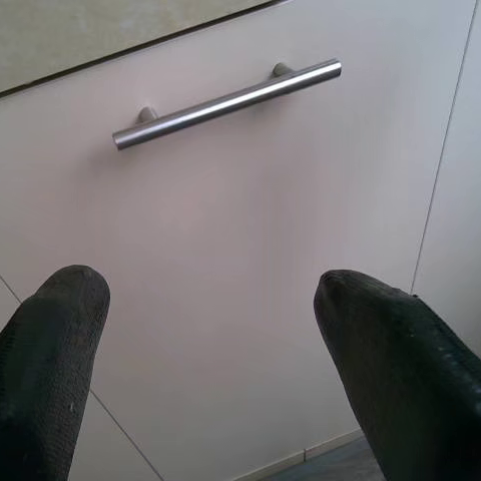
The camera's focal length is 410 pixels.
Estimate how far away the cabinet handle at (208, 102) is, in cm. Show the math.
Real size ≈ 13.5 cm
Opposite edges: (112, 135), (336, 60)
Apparent size = sqrt((336 - 112)^2 + (135 - 60)^2) = 236 px
Distance = focal length * real size / apparent size = 410 * 13.5 / 236 = 23.5 cm
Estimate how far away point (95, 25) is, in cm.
21.1
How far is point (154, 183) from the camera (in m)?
0.282
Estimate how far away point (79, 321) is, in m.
0.081
